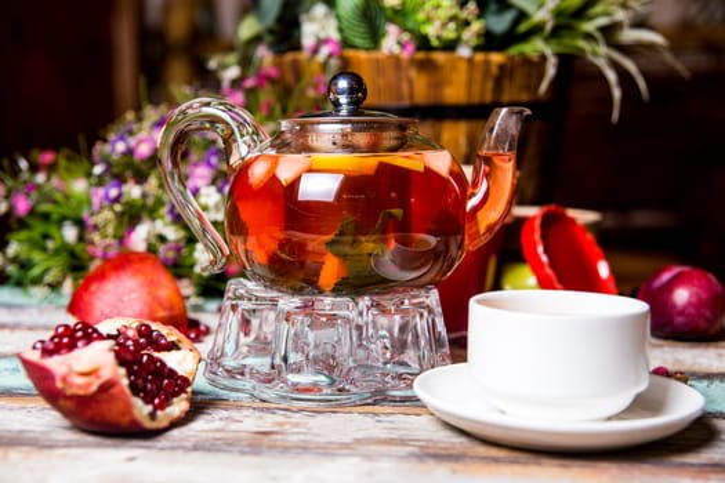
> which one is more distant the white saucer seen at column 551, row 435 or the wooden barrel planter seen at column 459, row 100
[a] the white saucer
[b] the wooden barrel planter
[b] the wooden barrel planter
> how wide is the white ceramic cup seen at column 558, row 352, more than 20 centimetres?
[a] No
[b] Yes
[a] No
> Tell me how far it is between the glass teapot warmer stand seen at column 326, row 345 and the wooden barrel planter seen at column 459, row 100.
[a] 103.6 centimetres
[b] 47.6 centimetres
[b] 47.6 centimetres
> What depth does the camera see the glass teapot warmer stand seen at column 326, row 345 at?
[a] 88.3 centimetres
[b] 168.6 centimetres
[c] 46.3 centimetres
[a] 88.3 centimetres
